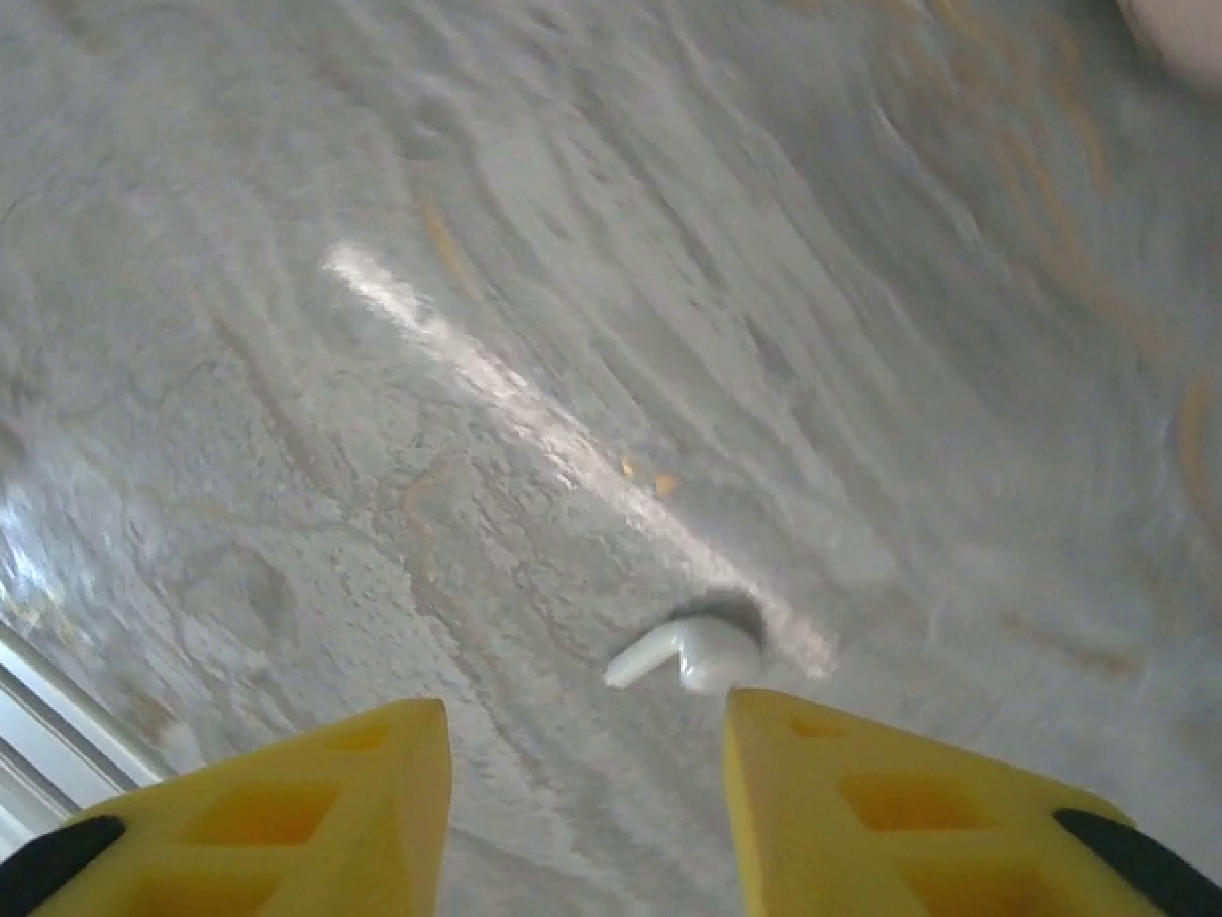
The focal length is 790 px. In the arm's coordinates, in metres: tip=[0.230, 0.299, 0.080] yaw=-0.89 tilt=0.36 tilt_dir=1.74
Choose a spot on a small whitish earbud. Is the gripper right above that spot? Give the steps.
Small whitish earbud: pixel (718, 653)
Going straight down, the gripper lands at: (688, 527)
Error right in the picture ≈ 0.006 m
Error up in the picture ≈ -0.026 m
Picture right, in the arm's axes = (cos(yaw), sin(yaw)) = (cos(-0.89), sin(-0.89)) = (0.629, -0.777)
Picture up, in the arm's axes = (-sin(yaw), cos(yaw)) = (0.777, 0.629)
Move = error right × picture right + error up × picture up = 0.006 × (0.629, -0.777) + (-0.026) × (0.777, 0.629) = (-0.016, -0.021) m
New position = tip + move = (0.230, 0.299) + (-0.016, -0.021) = (0.214, 0.278) m
Distance to move = √((-0.016)² + (-0.021)²) = 0.026 m
Lined up (within 0.02 m)? 0.026 ≥ 0.02, so no
